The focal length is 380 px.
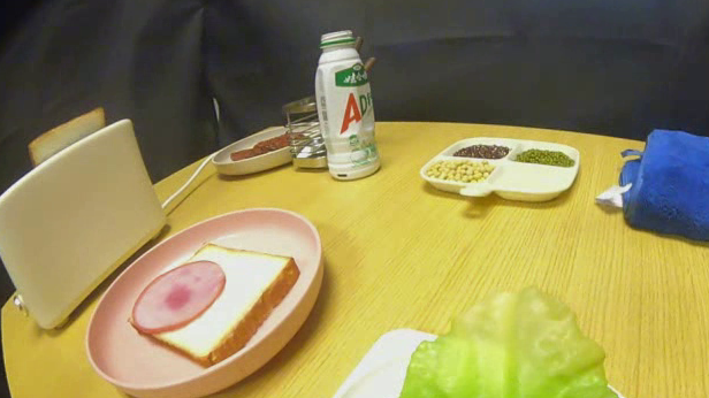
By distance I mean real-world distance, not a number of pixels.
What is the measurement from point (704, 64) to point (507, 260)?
60.7cm

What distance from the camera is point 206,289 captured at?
0.821 ft

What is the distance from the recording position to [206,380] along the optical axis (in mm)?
169

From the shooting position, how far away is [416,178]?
0.425 metres

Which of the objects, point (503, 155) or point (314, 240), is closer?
point (314, 240)

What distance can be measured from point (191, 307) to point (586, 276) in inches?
10.60

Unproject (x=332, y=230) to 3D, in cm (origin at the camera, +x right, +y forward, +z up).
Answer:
(-2.1, 34.3, -3.2)

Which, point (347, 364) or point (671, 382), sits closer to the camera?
point (671, 382)

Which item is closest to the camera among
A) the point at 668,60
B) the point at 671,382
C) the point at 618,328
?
the point at 671,382

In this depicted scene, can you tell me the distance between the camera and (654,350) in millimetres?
134

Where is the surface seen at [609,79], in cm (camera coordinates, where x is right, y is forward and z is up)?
(41.4, 53.1, 27.1)

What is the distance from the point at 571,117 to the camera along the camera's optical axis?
0.595 meters

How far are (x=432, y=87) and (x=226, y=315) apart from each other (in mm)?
635

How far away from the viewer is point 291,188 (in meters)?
0.481

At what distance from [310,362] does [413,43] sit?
69.5 cm

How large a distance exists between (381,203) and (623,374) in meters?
0.285

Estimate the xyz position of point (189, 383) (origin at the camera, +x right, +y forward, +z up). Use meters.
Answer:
(-0.098, 0.165, -0.099)

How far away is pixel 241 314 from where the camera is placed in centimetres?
21.6

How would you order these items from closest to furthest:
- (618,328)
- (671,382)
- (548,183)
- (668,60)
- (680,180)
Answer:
(671,382) → (618,328) → (680,180) → (548,183) → (668,60)

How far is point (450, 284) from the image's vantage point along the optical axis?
0.758 ft

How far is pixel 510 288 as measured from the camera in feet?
0.701

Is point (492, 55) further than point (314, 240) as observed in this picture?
Yes

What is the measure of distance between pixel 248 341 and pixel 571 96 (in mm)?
657
